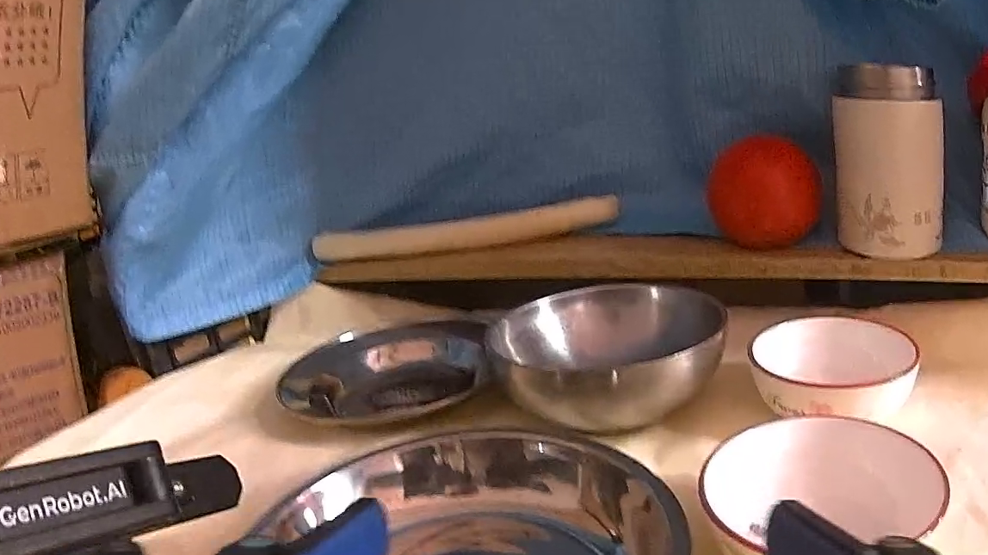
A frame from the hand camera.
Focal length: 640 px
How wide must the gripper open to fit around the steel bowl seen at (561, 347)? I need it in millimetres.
114mm

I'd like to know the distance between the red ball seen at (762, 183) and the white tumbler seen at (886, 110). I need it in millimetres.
87mm

